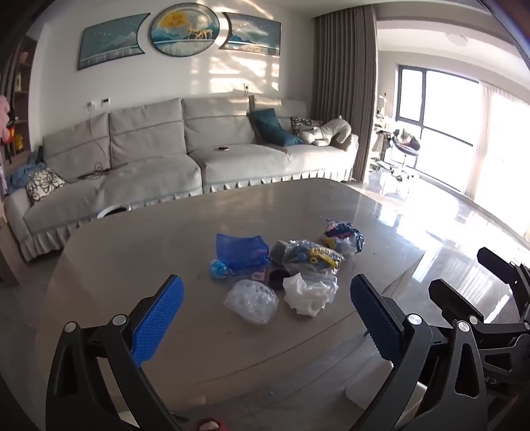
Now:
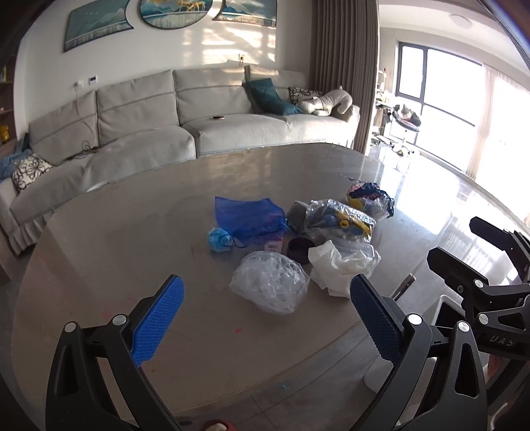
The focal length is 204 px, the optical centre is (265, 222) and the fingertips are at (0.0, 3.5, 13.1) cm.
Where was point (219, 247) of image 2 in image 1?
[218, 275]
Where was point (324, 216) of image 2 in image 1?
[297, 254]
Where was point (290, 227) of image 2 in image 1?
[271, 262]
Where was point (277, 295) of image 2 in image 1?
[254, 310]
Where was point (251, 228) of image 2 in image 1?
[242, 262]
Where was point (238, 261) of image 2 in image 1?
[231, 285]
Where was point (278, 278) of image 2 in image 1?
[256, 299]
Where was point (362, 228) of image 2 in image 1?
[329, 263]
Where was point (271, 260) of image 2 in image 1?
[252, 286]
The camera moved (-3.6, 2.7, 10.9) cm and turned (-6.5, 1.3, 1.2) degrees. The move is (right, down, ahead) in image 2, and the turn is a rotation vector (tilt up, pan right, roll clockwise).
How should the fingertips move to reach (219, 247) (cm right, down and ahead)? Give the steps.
In image 1: (218, 275)
Lens distortion: small
With the camera's turn undone = (218, 275) rotated by (6.5, -1.3, -1.2) degrees = (215, 252)
Shift in y = 252 - 247 = 5 px, too small to triangulate
Depth ≈ 31.9 cm
Right of the camera ≈ -7.4 cm
Down from the camera ≈ 4.0 cm
From the fingertips = (right, down, depth) - fingertips = (-7.4, 4.0, 31.9) - (0.0, 3.5, 13.1) = (-7.4, 0.5, 18.8) cm
Between the fingers? no
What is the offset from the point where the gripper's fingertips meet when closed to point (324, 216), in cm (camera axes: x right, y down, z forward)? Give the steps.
In image 1: (297, 254)
Lens distortion: small
With the camera's turn undone = (297, 254) rotated by (6.5, -1.3, -1.2) degrees = (292, 230)
Shift in x = 292 - 324 = -32 px
Pixels from centre = 292 - 265 = 27 px
Depth = (focal length × move right - pixels from centre × move ahead) / shift = (204 × (-3.6) - 27 × 10.9) / (-32) = (-734.4 - 294.3) / (-32) = -1028.7 / (-32) = 32.1 cm
Right of the camera ≈ 9.5 cm
Down from the camera ≈ -0.9 cm
From the fingertips = (right, down, depth) - fingertips = (9.5, -0.9, 32.1) - (0.0, 3.5, 13.1) = (9.5, -4.4, 19.0) cm
Between the fingers? no
